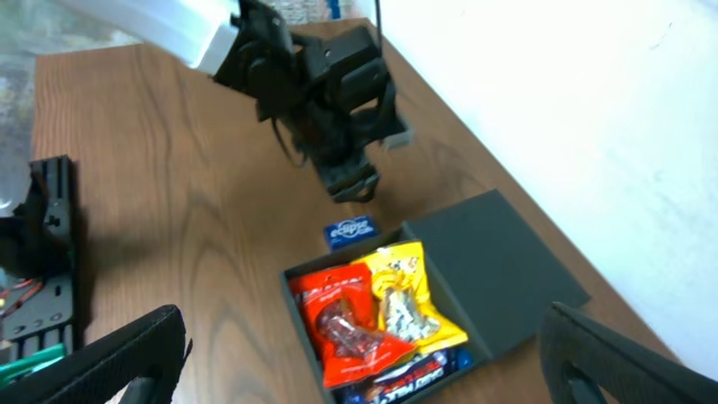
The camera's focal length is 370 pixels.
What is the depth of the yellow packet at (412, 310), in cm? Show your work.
Actual span ≈ 14.5 cm
Edges: (382, 248), (432, 351)
Apparent span = √((432 − 382)² + (351 − 248)²) = 114 px
Depth = focal length × actual span ÷ apparent span = 370 × 14.5 ÷ 114 = 47.1 cm
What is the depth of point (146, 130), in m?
0.678
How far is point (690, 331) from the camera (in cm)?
52.6
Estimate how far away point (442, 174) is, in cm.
69.6
